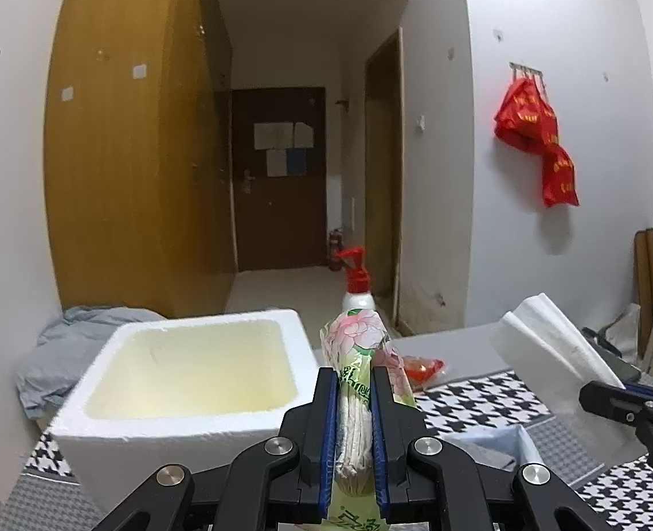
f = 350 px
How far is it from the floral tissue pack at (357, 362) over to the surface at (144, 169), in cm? Looks like 140.6 centimeters.
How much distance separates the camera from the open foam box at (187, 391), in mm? 318 millimeters.
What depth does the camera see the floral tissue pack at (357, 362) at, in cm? It's 11.3 centimeters away.
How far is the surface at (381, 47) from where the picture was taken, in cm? It's roughly 221.3 centimeters from the lens.
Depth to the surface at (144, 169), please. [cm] Estimated at 123.6 centimeters.
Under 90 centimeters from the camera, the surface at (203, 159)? Nope.
